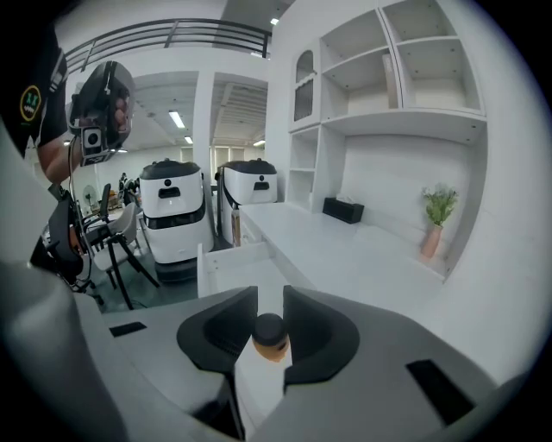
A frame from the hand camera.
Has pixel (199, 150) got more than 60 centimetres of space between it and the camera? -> Yep
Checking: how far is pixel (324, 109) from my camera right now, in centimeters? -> 53.3 centimetres
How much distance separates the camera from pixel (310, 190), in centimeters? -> 103.7 centimetres
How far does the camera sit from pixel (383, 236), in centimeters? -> 49.4 centimetres
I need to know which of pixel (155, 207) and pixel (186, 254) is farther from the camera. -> Pixel (186, 254)
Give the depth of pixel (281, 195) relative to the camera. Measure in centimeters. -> 144.7 centimetres
